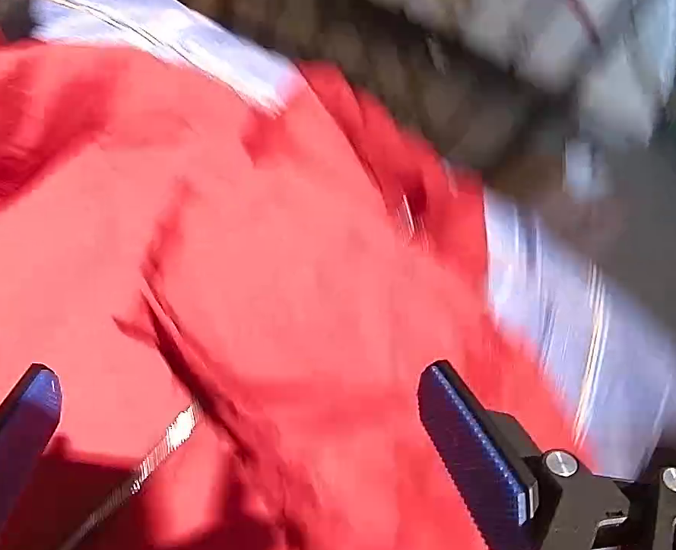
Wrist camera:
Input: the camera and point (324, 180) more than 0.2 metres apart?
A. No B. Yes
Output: B
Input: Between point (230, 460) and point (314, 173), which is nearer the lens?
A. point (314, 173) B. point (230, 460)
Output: B
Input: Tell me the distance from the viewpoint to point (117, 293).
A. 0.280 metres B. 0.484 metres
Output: A
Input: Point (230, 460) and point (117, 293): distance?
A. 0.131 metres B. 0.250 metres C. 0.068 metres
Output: A
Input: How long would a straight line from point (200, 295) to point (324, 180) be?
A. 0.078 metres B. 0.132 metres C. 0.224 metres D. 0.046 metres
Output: B
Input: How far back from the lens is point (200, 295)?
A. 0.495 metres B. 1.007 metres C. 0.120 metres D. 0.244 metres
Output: D
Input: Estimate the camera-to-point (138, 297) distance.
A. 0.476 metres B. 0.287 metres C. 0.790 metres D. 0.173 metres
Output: B
